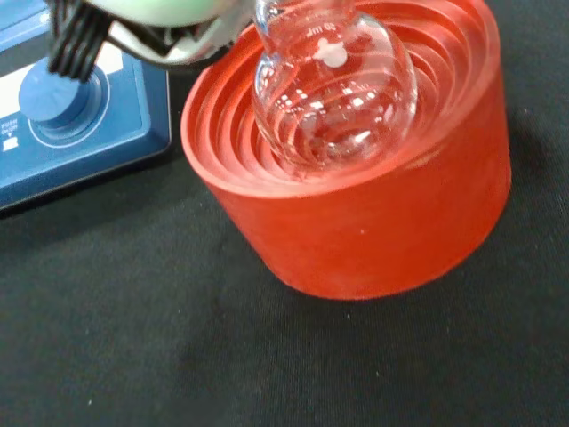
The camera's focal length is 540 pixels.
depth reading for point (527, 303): 15 cm
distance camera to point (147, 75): 23 cm
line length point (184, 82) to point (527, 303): 19 cm
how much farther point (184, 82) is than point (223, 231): 7 cm
